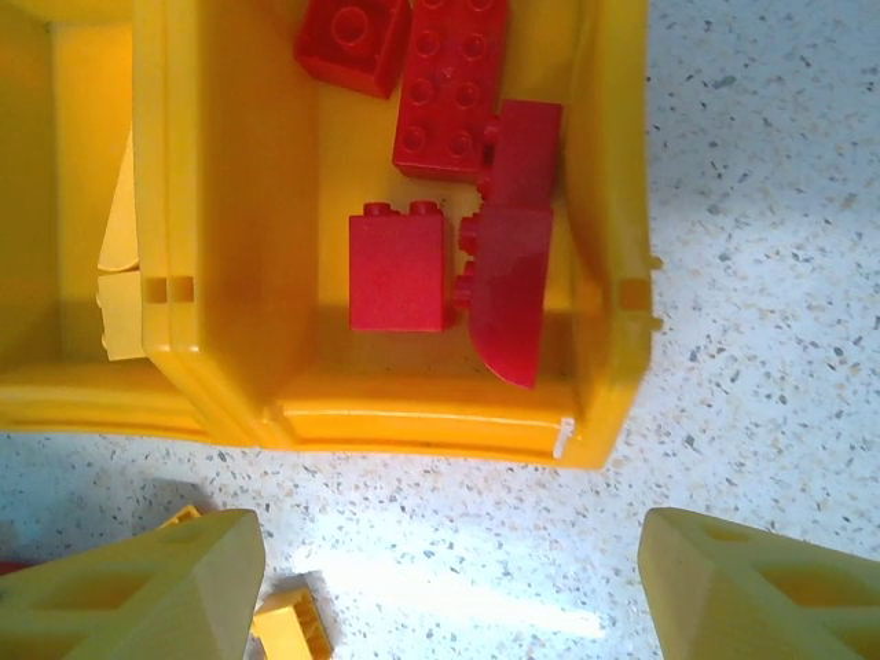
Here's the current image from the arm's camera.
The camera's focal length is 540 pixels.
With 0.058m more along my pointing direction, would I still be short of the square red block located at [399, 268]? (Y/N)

Y

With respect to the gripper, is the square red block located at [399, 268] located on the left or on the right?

left

